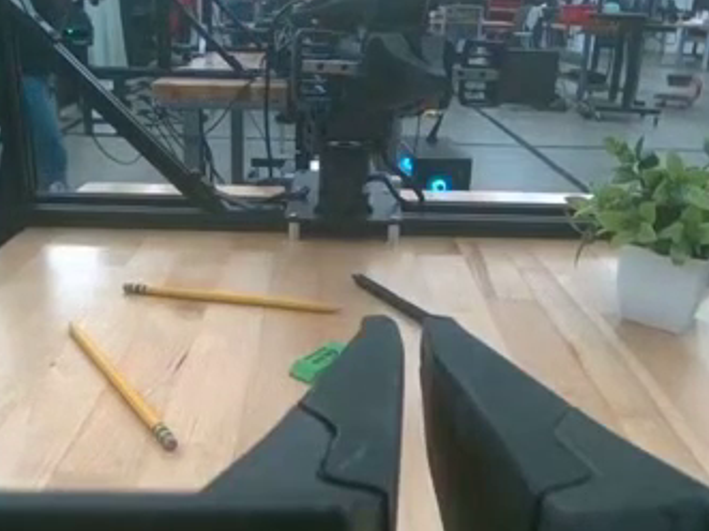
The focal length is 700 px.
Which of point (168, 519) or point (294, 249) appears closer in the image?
point (168, 519)

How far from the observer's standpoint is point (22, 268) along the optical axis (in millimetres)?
640

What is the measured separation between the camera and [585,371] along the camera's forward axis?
49.8 cm

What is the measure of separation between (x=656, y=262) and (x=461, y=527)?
1.641ft

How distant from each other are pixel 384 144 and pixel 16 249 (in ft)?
1.279

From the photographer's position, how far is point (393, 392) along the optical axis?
80 mm

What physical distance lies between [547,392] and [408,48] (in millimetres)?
518

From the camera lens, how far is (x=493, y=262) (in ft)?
2.286

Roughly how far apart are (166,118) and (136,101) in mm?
100

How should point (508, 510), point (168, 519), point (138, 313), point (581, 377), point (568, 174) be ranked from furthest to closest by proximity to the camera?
point (568, 174) → point (138, 313) → point (581, 377) → point (508, 510) → point (168, 519)

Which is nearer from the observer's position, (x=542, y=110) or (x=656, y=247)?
(x=656, y=247)

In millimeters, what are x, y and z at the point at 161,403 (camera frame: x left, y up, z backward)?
(123, -88, -445)

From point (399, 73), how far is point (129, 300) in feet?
0.957

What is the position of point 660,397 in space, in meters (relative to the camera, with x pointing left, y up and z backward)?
(-0.206, -0.088, -0.471)

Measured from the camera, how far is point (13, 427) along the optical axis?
415 millimetres

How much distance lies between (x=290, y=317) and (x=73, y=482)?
0.748 ft

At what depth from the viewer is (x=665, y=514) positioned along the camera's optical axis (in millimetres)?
46

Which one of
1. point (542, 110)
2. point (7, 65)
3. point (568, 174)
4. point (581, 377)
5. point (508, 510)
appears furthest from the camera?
point (542, 110)

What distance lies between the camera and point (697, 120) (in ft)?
16.097

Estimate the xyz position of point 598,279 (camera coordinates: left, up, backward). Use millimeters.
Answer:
(-232, -12, -664)

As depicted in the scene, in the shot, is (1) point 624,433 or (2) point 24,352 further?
(2) point 24,352

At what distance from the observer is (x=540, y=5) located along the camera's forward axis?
491.0 centimetres

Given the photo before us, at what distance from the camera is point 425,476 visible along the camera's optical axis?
38.6cm
